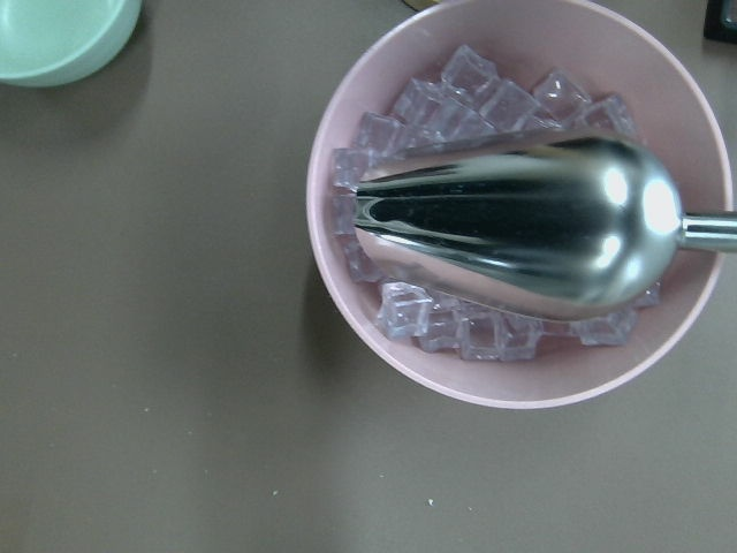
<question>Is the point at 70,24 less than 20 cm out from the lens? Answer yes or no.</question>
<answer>No.</answer>
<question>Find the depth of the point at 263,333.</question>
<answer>Approximately 34.3 cm.</answer>
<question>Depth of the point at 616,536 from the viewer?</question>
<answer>33.6 cm, roughly.</answer>
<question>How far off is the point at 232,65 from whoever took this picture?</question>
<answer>35.2 cm from the camera.</answer>
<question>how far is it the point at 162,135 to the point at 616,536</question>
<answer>My estimate is 39.0 cm.</answer>
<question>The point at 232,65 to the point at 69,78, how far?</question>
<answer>About 9.7 cm apart.</answer>
